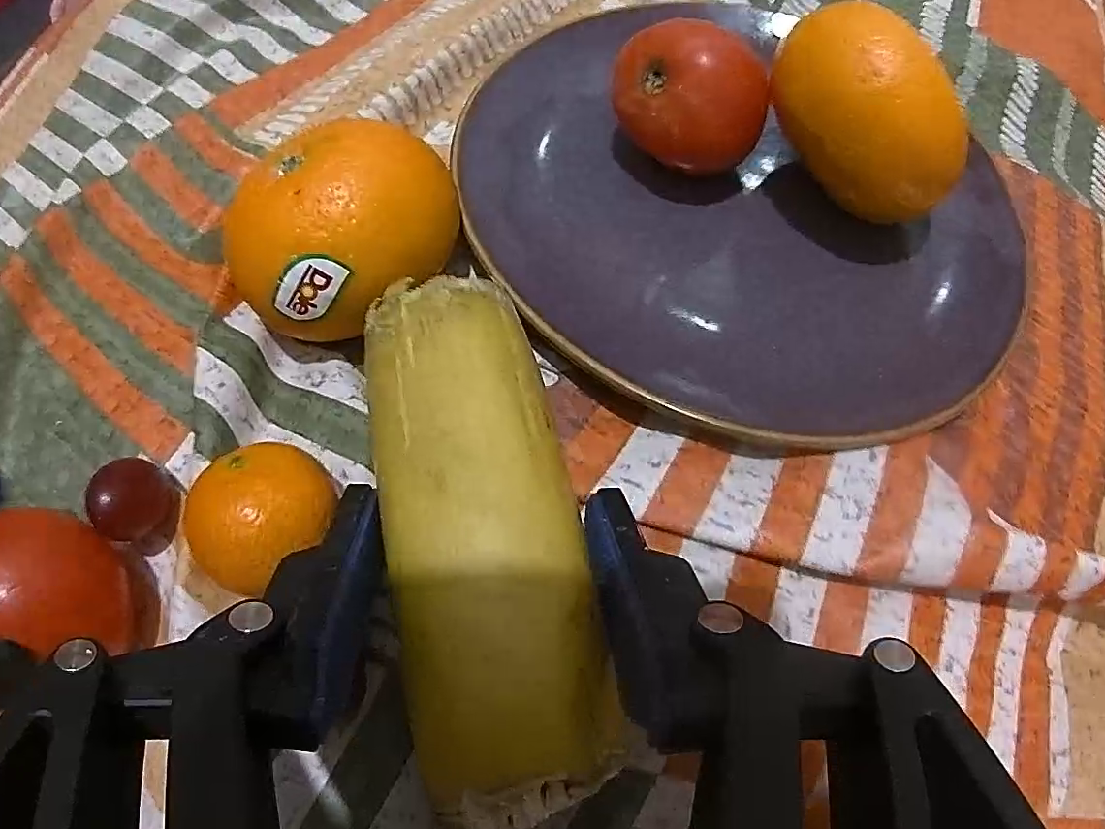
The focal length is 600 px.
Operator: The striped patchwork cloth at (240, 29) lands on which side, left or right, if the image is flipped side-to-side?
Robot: right
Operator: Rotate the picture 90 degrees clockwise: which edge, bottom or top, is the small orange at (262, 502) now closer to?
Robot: top
